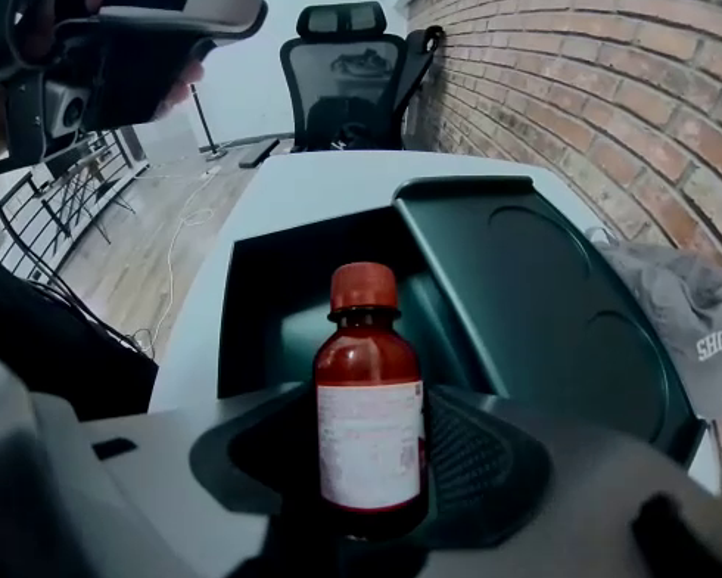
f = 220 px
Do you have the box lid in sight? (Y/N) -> Y.
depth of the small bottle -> 75 mm.
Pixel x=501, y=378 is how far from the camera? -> 84 mm.
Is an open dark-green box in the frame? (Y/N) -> Y.
